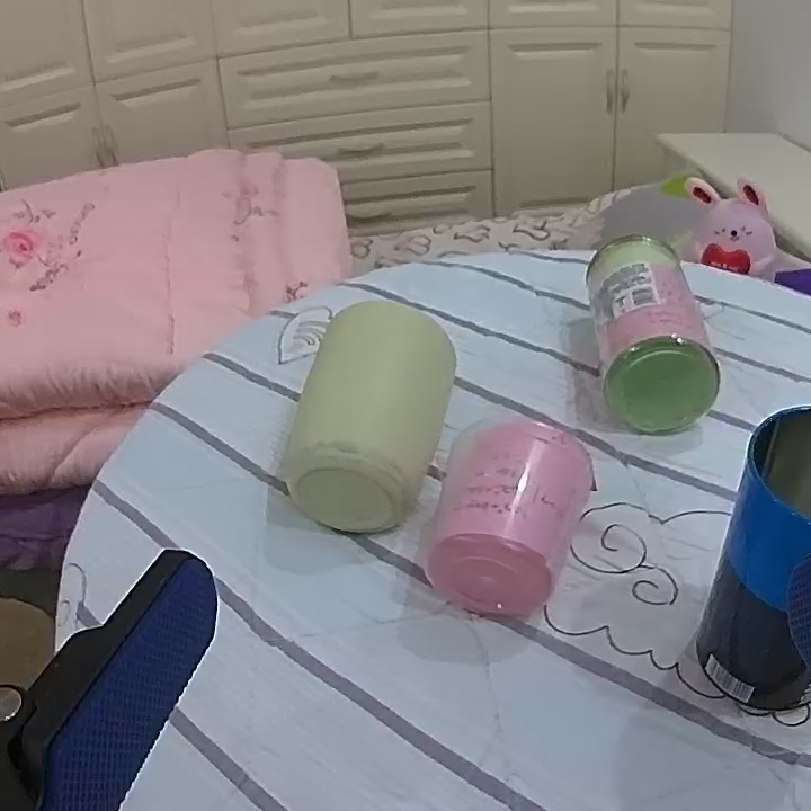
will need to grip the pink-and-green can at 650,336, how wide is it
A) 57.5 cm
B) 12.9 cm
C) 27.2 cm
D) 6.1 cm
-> D
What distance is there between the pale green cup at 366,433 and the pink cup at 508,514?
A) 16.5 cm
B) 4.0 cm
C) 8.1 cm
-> C
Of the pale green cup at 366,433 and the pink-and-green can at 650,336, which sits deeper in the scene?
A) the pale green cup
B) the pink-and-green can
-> B
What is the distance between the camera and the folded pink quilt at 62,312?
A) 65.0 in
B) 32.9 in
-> B
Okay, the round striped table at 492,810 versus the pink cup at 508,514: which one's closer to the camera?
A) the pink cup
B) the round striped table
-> B
